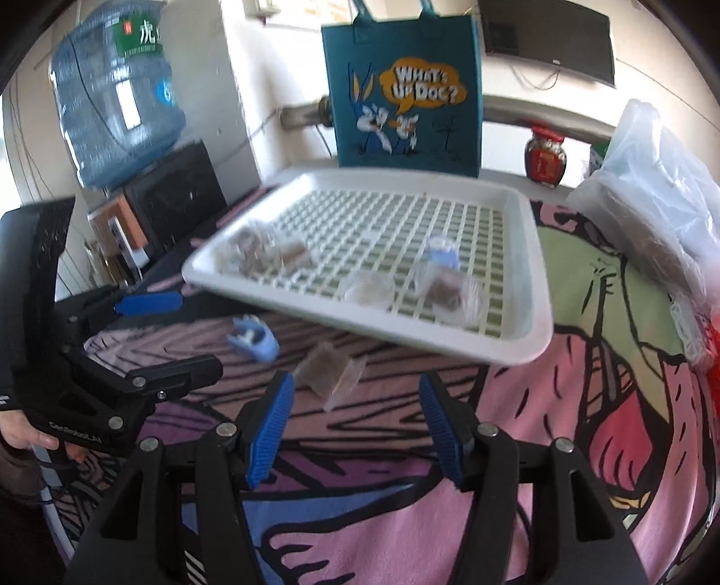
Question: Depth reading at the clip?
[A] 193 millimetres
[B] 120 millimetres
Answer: A

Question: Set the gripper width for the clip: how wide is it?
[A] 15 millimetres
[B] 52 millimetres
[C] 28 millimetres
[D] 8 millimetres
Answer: C

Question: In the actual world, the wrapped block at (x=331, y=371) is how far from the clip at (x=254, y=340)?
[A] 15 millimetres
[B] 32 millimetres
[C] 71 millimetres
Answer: C

